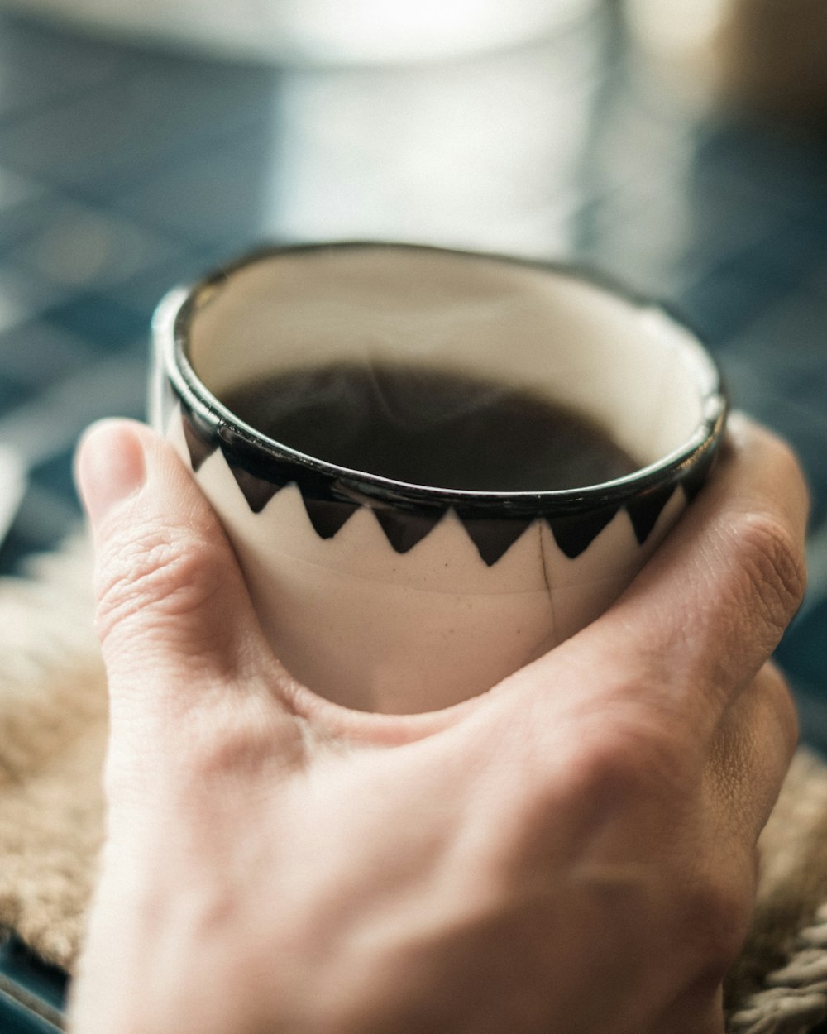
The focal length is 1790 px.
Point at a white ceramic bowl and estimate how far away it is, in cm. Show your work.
Pixel: (432, 545)
Opposite edges: (155, 425), (701, 483)
Span in the image = √((701 − 155)² + (483 − 425)²) = 549 px
Actual span ≈ 8.4 cm
Depth = focal length × actual span ÷ span in the image = 1790 × 8.4 ÷ 549 = 27.4 cm
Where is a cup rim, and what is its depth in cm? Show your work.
Pixel: (408, 492)
Opposite edges: (156, 347), (719, 438)
Span in the image = √((719 − 156)² + (438 − 347)²) = 570 px
Actual span ≈ 8.6 cm
Depth = focal length × actual span ÷ span in the image = 1790 × 8.6 ÷ 570 = 27.0 cm
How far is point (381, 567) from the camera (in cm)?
26.0
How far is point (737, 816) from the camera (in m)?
0.275
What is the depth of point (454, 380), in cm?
33.6
